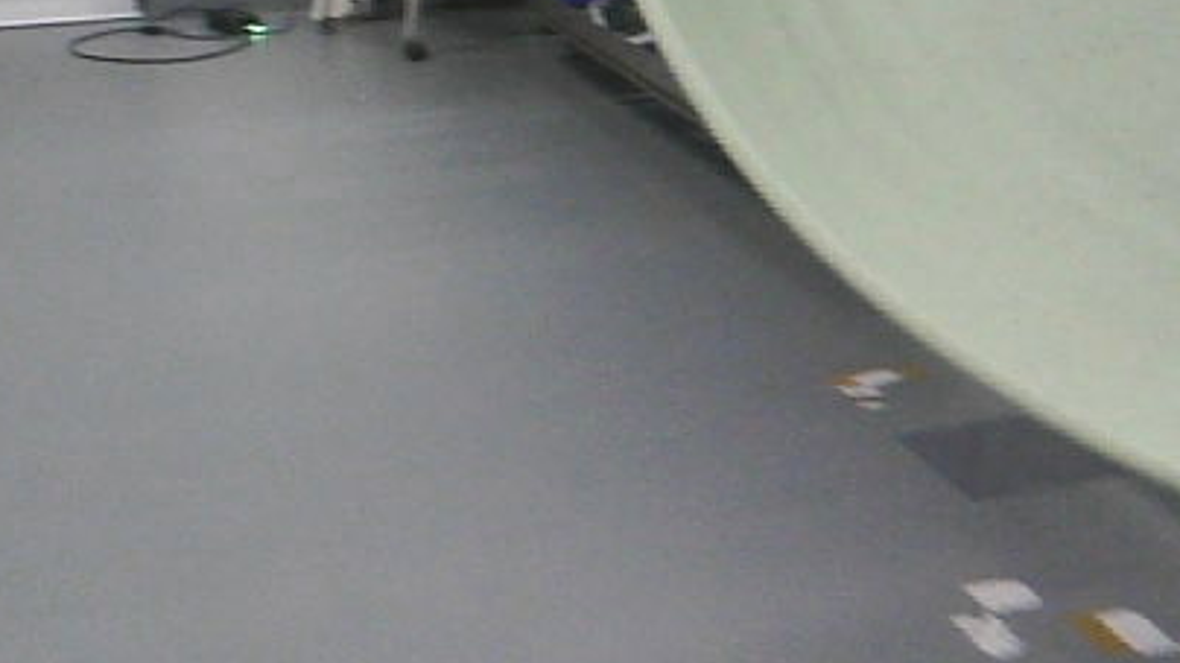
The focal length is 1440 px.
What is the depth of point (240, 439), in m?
1.973
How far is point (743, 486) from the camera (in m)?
1.849
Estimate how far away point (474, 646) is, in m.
1.566
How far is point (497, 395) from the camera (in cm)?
209.1
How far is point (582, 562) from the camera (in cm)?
169.2
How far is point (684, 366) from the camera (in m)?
2.177
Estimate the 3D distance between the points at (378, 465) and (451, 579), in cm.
27.4
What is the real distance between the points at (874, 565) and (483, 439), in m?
0.576
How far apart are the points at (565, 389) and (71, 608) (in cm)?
80.9
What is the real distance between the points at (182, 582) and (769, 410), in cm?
82.7
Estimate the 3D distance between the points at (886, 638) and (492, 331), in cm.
94.6
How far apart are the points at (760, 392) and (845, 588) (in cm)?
47.2
